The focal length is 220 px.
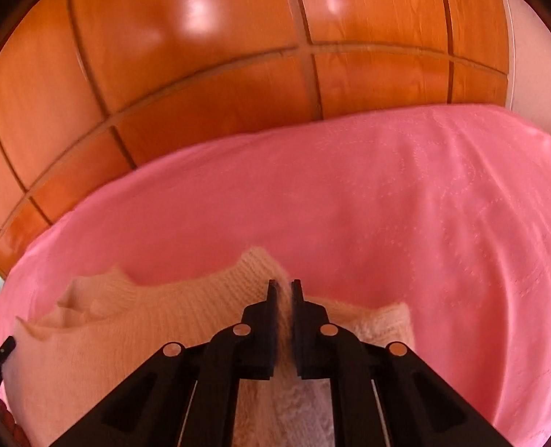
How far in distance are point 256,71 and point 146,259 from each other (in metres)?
0.35

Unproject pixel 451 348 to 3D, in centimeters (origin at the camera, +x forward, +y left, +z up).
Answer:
(10.3, -12.5, -8.8)

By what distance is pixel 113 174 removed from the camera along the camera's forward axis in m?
0.40

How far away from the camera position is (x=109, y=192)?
14.62 inches

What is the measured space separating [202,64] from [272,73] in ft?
0.41

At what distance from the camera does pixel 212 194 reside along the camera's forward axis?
27.8 centimetres

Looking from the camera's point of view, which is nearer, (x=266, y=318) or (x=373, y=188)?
(x=266, y=318)

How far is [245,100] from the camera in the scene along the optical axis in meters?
0.37

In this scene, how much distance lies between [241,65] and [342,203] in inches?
11.92

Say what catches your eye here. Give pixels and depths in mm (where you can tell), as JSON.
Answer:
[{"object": "pink bedspread", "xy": [391, 207], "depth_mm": 207}, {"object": "white wall", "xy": [529, 61]}]

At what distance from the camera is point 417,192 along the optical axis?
0.21m

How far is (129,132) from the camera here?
0.35 m

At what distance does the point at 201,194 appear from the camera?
28.4 centimetres

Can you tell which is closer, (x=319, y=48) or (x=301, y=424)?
(x=301, y=424)

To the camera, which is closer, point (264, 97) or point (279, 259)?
point (279, 259)

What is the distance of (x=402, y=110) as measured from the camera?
35.7 cm

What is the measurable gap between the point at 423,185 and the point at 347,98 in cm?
27.7

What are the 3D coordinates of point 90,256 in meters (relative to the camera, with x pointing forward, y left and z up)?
(0.258, 0.291, -0.048)
